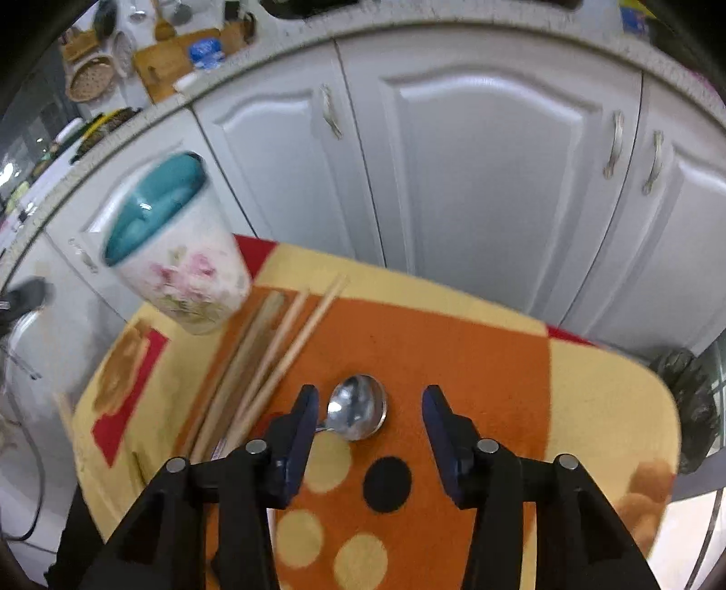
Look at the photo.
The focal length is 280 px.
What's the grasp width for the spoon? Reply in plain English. Just about 0.034 metres.
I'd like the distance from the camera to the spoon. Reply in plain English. Its depth is about 0.149 metres.
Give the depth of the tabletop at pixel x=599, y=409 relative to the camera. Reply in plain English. It's about 0.132 metres away.
